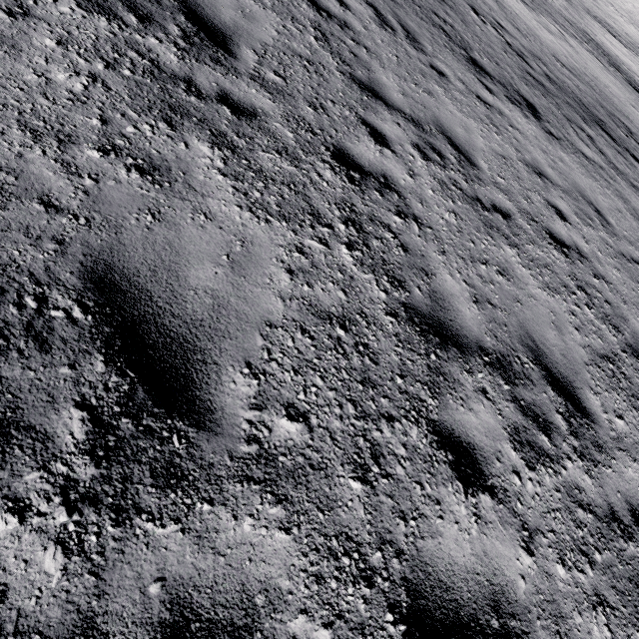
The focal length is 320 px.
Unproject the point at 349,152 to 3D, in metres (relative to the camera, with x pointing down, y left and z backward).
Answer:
(-2.03, -0.37, -3.88)

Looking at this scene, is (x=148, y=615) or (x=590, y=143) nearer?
(x=148, y=615)

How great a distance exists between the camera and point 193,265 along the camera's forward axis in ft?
7.39

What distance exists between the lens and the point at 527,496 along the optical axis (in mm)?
2646

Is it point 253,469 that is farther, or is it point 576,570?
point 576,570

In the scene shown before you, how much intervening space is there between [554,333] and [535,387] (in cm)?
108

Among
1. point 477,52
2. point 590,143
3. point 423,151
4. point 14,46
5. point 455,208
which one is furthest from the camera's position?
point 590,143

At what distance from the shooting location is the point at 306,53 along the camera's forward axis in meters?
4.57

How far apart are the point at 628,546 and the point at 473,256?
3.20 m

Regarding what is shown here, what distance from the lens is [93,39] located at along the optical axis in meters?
2.84

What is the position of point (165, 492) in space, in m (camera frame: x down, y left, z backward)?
(0.87, 0.77, -1.60)

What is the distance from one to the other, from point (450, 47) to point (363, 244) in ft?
27.8

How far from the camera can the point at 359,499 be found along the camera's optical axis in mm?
2021

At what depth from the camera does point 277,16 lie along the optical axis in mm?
4703

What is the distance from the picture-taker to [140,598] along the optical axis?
140 centimetres

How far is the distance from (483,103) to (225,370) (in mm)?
8515

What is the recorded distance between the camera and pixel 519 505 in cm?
257

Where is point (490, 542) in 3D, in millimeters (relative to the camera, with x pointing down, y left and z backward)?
(1604, -1231, -2297)

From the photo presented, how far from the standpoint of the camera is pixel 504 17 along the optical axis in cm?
1398

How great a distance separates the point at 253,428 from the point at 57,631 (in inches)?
42.6

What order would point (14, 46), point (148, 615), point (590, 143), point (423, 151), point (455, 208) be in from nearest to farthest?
point (148, 615), point (14, 46), point (455, 208), point (423, 151), point (590, 143)

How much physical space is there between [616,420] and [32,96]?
20.9 ft

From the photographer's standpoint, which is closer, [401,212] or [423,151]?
[401,212]
